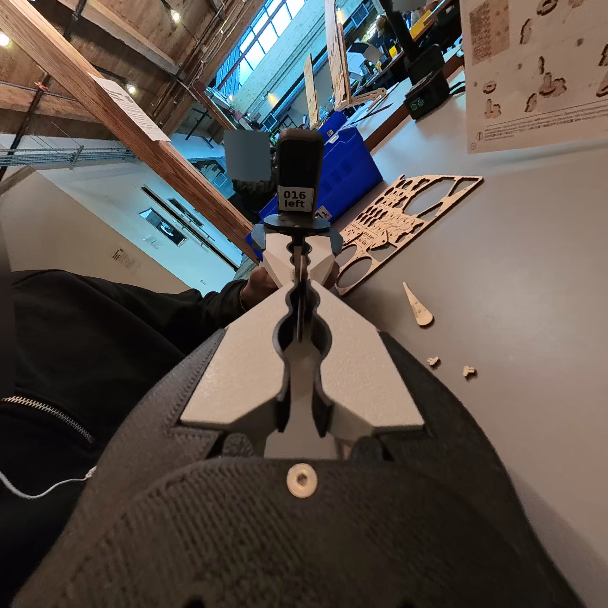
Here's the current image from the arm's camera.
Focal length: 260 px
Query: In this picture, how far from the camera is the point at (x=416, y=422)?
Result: Close to 6.4 cm.
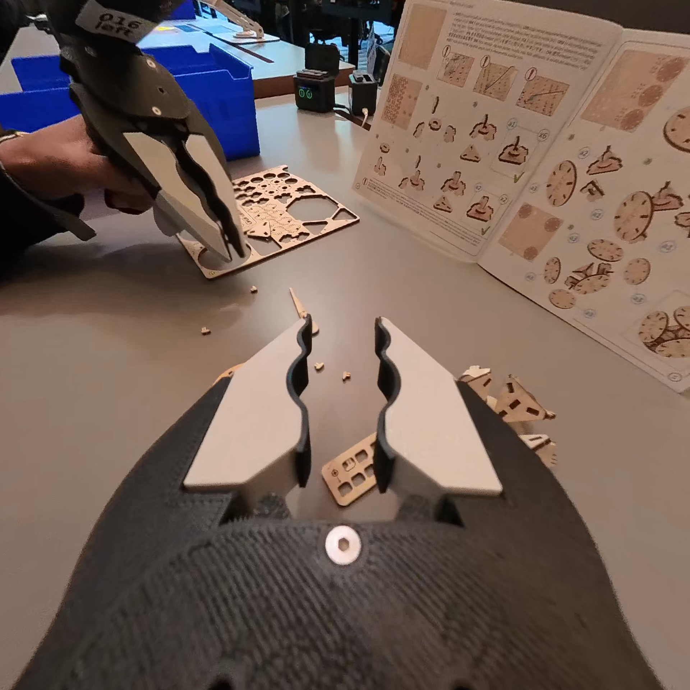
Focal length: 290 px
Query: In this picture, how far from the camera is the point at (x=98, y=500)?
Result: Close to 16.4 cm.
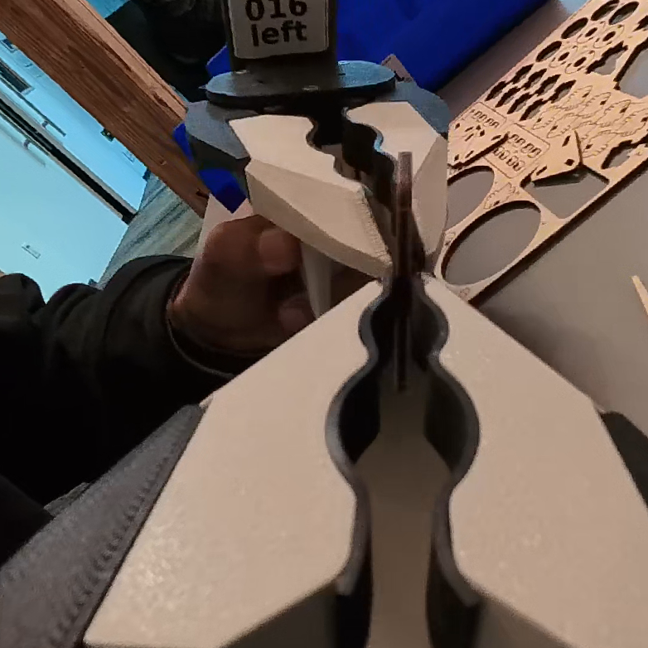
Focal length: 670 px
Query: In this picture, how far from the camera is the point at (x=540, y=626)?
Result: Close to 6.3 cm.
